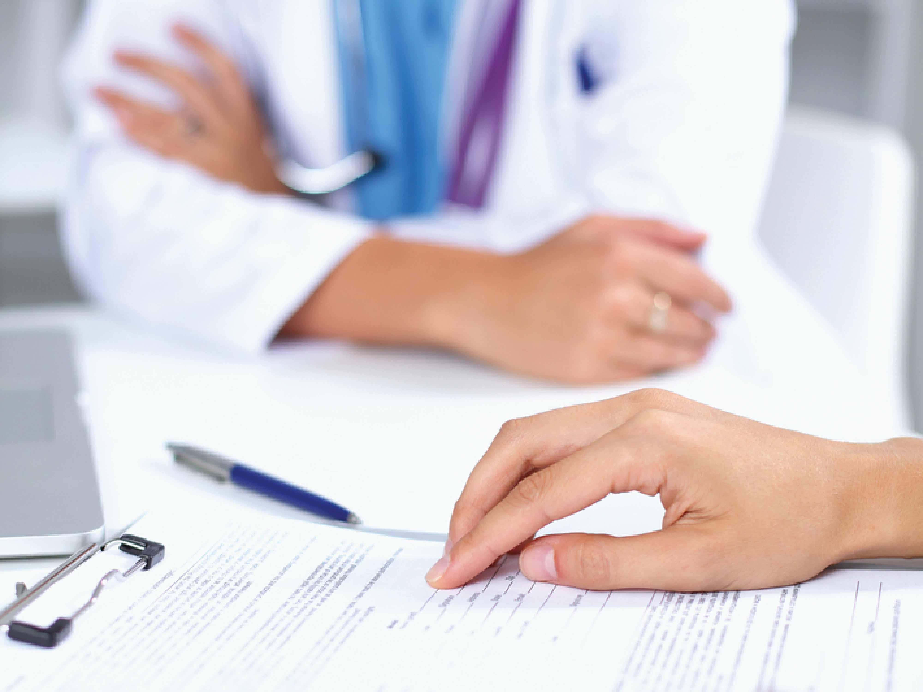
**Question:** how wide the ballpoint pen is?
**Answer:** approx. 1.1 centimeters

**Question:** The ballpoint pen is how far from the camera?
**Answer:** approx. 77.1 centimeters

